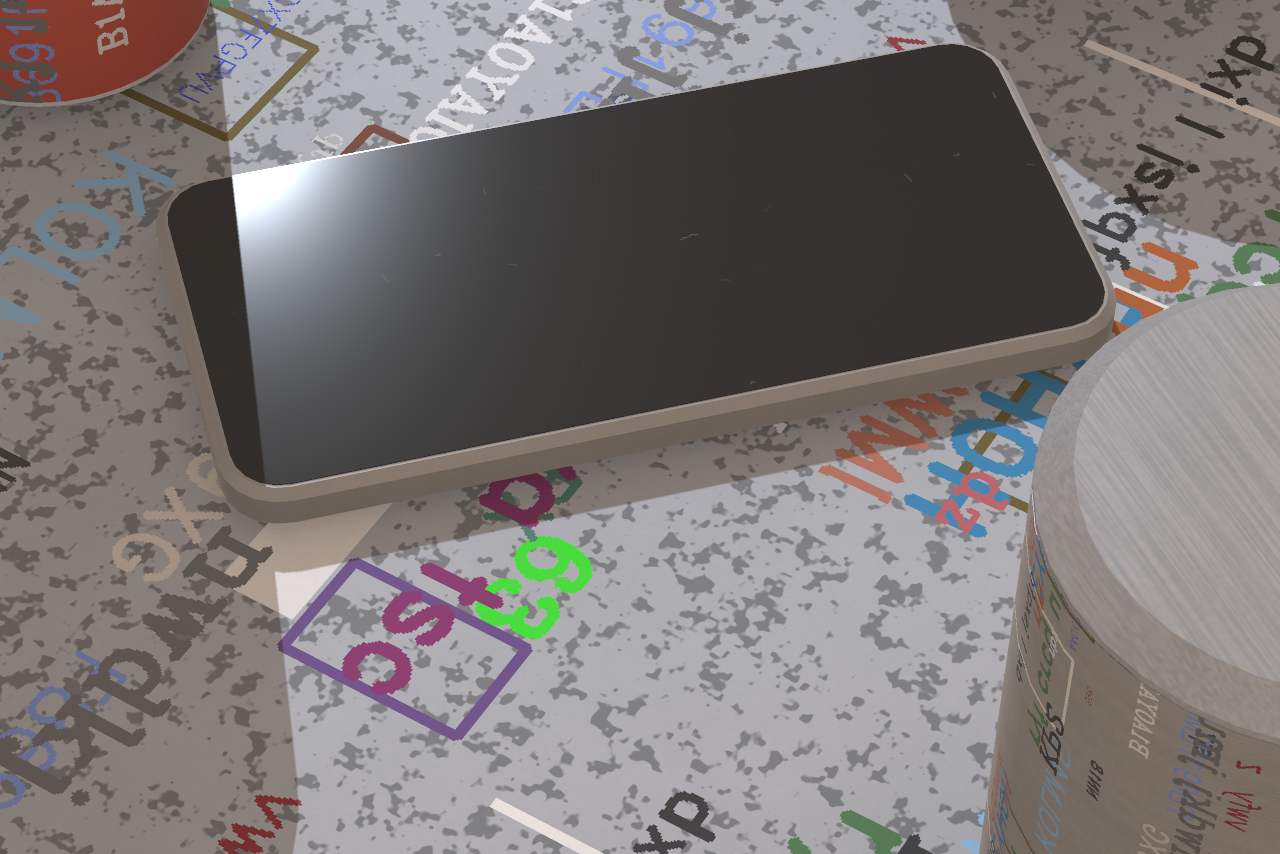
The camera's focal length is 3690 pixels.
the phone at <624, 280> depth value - 57.3 centimetres
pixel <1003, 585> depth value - 54.5 centimetres
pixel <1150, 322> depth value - 41.6 centimetres
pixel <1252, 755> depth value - 38.5 centimetres
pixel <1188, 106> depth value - 61.1 centimetres
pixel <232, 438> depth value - 55.1 centimetres
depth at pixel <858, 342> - 56.5 centimetres
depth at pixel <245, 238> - 57.8 centimetres
